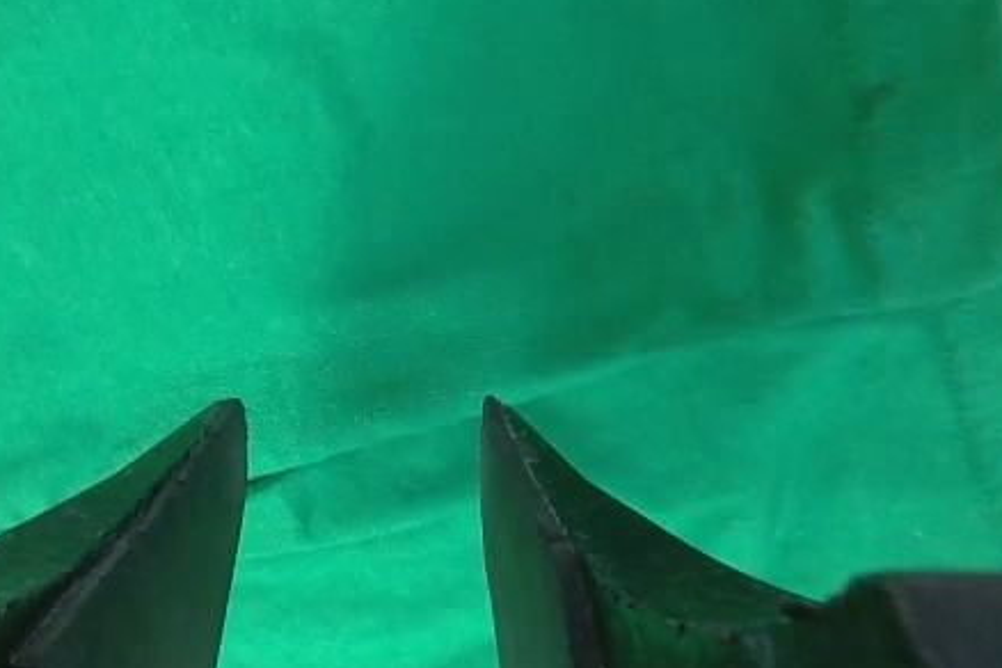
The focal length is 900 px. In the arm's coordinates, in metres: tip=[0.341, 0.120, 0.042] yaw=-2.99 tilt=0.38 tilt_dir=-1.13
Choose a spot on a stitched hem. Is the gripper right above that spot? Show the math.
Stitched hem: pixel (991, 339)
Where the gripper would land: (382, 332)
Error right in the image ~ 0.110 m
Error up in the image ~ 0.005 m
Image right, in the arm's axes = (cos(yaw), sin(yaw)) = (cos(-2.99), sin(-2.99)) = (-0.989, -0.151)
Image up, in the arm's axes = (-sin(yaw), cos(yaw)) = (0.151, -0.989)
Move = error right * image right + error up * image up = 0.110 * (-0.989, -0.151) + 0.005 * (0.151, -0.989) = (-0.108, -0.022) m
New position = tip + move = (0.341, 0.120) + (-0.108, -0.022) = (0.233, 0.098) m
Distance to move = sqrt((-0.108)**2 + (-0.022)**2) = 0.110 m
Lined up (within 0.02 m)? 0.110 >= 0.02, so no
